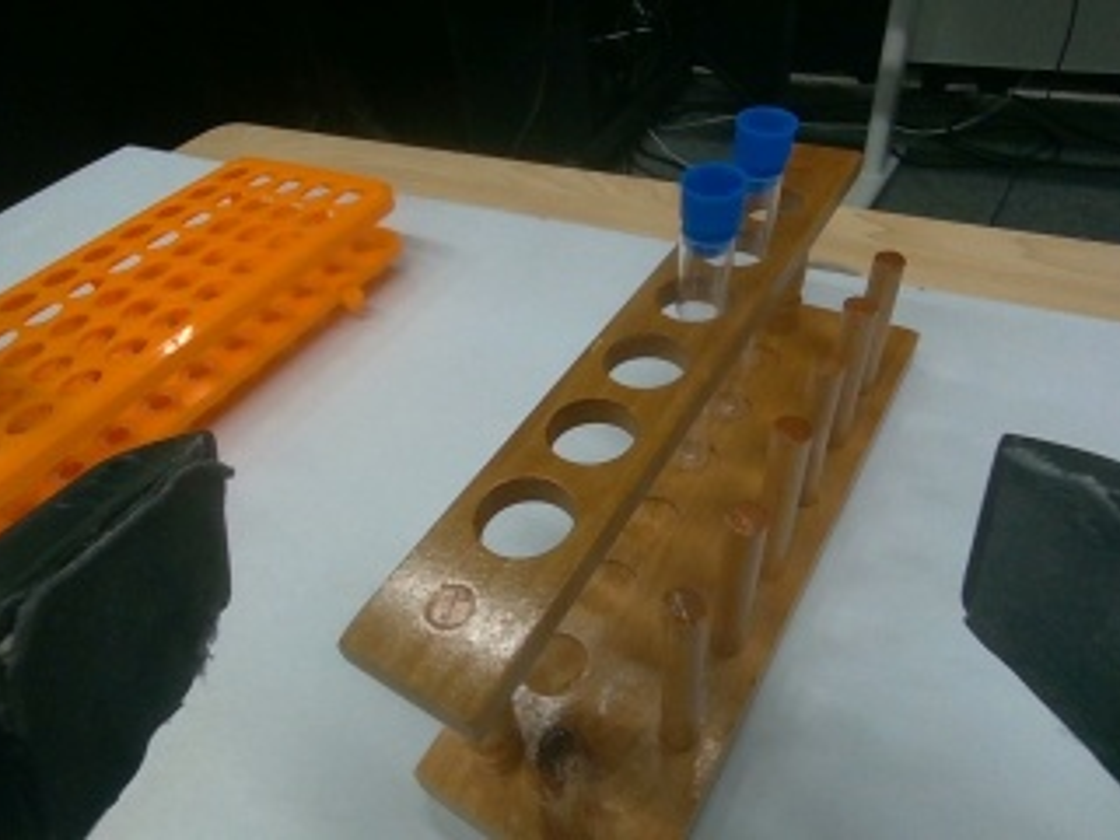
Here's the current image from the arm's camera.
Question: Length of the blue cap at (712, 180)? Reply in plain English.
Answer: From one end to the other, the blue cap at (712, 180) is roughly 0.8 inches.

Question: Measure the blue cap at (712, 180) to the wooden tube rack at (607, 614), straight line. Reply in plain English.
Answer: In the real scene, the blue cap at (712, 180) and the wooden tube rack at (607, 614) are separated by 5.0 inches, point to point.

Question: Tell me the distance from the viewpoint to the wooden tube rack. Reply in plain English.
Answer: From where the picture was taken, the wooden tube rack is about 9.0 inches away.

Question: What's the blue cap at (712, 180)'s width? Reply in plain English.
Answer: The width of the blue cap at (712, 180) is 0.6 inches.

